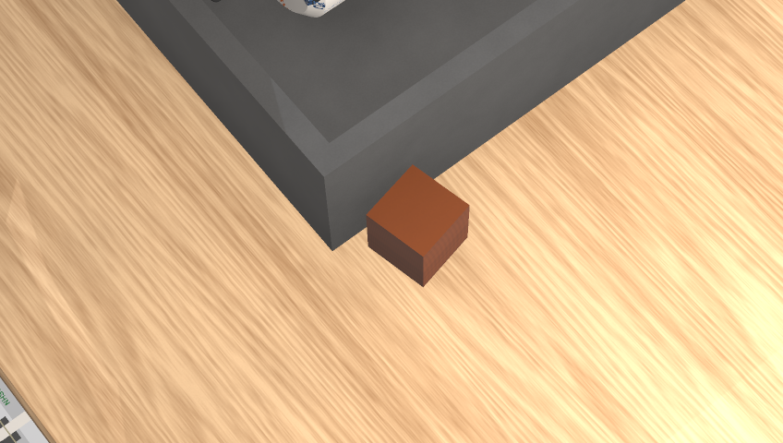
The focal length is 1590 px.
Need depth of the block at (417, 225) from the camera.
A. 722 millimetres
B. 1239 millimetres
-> A.
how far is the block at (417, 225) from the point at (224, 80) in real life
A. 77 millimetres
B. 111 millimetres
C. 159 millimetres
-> B.
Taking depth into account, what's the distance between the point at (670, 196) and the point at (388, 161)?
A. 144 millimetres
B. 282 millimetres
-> A.
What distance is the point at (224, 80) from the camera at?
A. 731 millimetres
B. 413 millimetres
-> A.
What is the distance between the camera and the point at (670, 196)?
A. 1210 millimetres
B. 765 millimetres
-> B.
